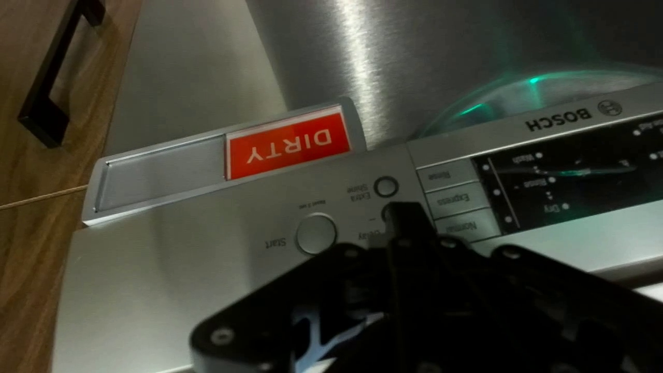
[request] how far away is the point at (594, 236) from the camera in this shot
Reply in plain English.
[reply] It's 7.0 inches away.
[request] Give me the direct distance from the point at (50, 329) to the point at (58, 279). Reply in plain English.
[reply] ~1.3 inches
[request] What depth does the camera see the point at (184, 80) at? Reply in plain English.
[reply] Close to 11.9 inches.
